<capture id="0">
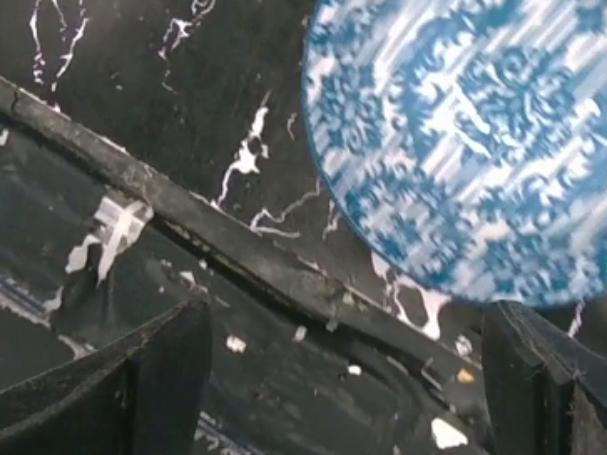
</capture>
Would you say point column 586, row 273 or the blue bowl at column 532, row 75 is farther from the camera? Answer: The blue bowl at column 532, row 75
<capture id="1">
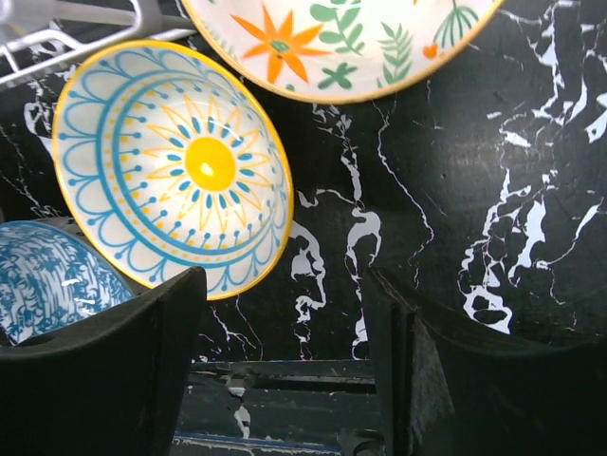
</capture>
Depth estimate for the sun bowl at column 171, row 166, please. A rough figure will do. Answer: 215 mm
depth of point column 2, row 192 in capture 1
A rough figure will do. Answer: 273 mm
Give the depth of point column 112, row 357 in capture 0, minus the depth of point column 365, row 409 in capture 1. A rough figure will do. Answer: -174 mm
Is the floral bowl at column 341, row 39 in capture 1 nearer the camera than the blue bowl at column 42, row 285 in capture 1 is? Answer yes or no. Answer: Yes
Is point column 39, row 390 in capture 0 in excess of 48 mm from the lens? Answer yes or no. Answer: Yes
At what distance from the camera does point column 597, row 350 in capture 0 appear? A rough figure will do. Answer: 233 mm
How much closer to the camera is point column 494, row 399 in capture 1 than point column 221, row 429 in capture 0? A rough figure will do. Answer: 233 mm
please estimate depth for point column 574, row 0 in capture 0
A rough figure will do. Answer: 194 mm
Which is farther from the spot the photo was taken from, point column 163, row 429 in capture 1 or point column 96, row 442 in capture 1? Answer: Point column 163, row 429 in capture 1
